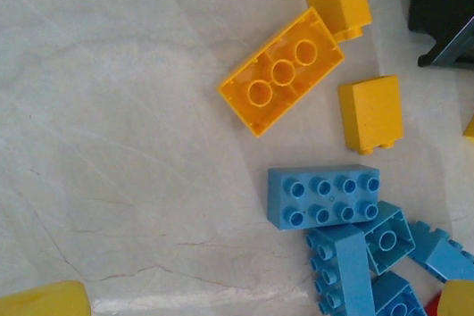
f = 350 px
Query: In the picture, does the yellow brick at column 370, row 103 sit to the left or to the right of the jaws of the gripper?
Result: right
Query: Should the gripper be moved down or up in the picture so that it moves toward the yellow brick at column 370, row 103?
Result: up
